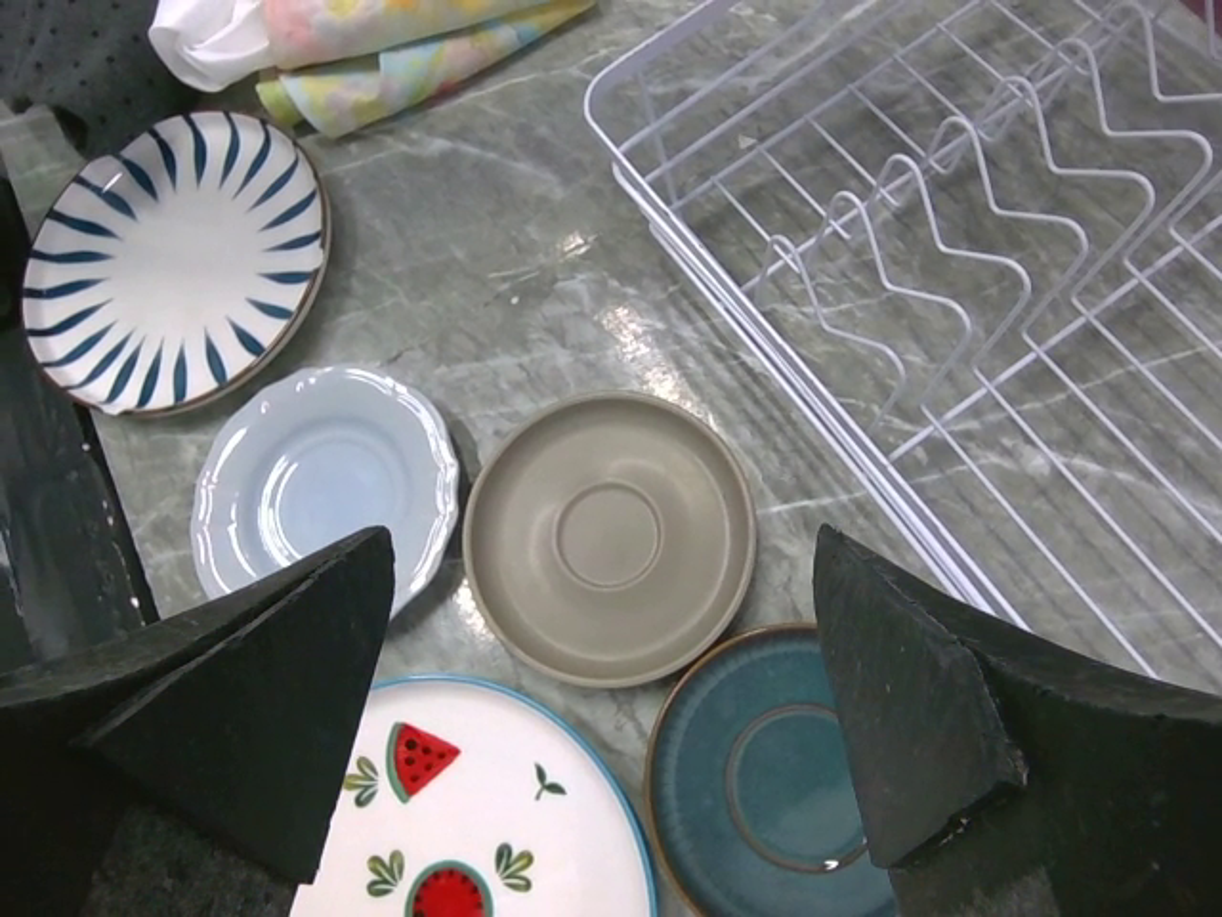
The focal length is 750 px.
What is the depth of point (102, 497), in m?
0.429
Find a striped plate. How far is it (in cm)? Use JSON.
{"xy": [180, 253], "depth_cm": 45.9}
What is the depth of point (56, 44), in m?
0.439
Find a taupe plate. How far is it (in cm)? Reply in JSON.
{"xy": [608, 530], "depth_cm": 37.4}
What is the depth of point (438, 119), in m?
0.463
